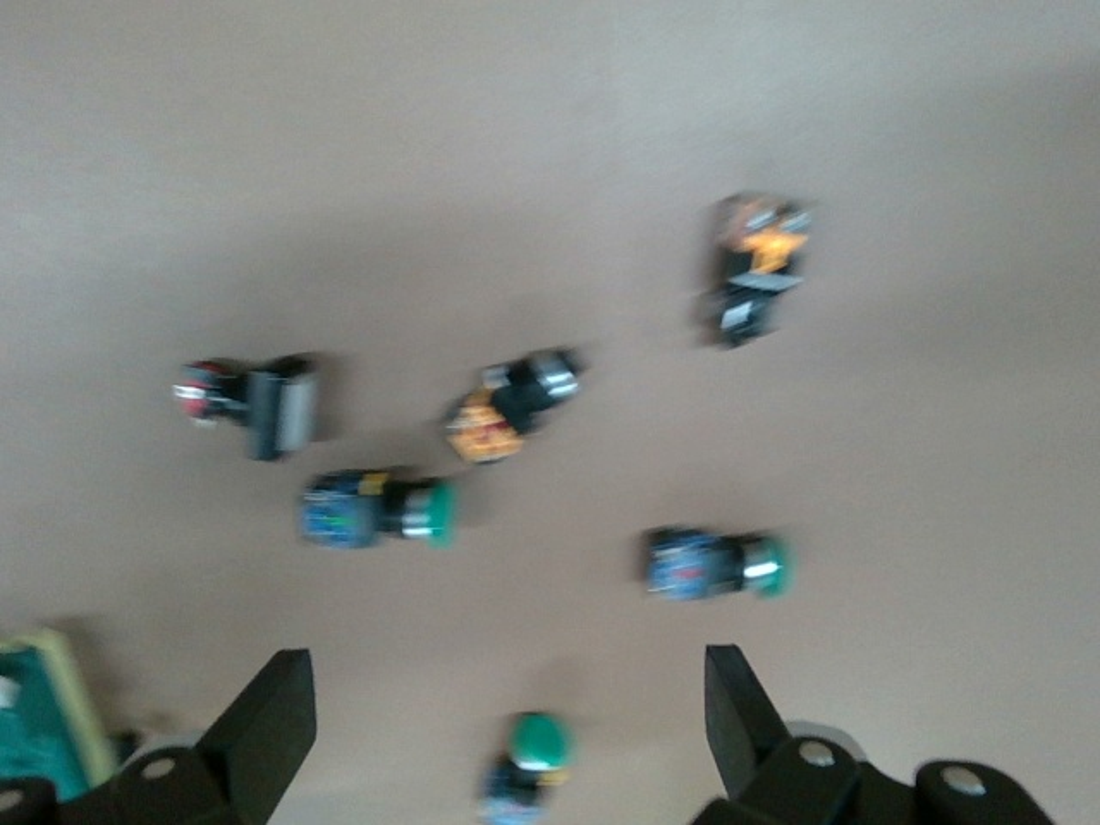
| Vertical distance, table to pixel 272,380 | 3.0 cm |
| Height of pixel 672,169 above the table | 0.0 cm |
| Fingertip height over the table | 22.1 cm |
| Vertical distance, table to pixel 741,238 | 2.2 cm |
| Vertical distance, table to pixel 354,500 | 2.9 cm |
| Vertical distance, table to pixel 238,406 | 2.3 cm |
